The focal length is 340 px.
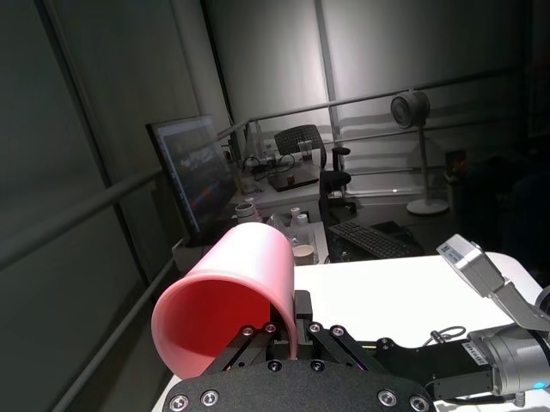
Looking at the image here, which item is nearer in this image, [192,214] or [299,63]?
[192,214]

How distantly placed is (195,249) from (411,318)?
845 mm

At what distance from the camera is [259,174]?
2129mm

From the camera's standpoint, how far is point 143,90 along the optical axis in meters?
1.685

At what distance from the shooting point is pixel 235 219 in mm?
1433

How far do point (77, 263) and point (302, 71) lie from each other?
256.2cm

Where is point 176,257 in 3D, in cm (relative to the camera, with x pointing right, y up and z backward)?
(-35.9, -19.7, -126.5)

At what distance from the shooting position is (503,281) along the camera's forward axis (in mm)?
275

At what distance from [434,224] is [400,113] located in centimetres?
90.8

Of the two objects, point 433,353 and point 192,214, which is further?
point 192,214

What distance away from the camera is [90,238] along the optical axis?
1.131m

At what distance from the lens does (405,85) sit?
283.1 centimetres

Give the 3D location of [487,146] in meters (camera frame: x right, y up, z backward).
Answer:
(1.821, 0.501, -2.819)

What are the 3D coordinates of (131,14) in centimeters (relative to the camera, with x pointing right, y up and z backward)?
(-71.2, 97.4, -169.5)

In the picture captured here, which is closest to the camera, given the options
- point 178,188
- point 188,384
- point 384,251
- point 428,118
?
point 188,384

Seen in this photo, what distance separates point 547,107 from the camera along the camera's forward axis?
8.543ft

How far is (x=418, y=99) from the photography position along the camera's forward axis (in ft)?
8.176

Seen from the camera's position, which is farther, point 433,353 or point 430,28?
point 430,28

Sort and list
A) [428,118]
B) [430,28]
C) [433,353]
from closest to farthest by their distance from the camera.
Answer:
[433,353] < [430,28] < [428,118]

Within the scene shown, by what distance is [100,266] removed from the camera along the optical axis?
115.5 centimetres

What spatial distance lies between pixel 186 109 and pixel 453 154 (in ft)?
6.564

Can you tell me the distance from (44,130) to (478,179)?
2026 millimetres

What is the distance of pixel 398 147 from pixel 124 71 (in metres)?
2.372
